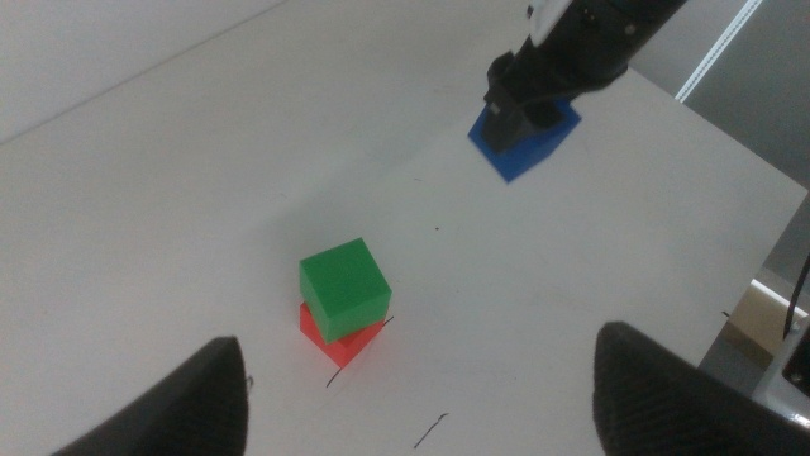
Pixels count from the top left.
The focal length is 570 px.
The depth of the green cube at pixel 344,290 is 16.0 inches.
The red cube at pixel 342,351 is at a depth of 18.1 inches.
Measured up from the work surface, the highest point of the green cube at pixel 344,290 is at 4.4 inches.
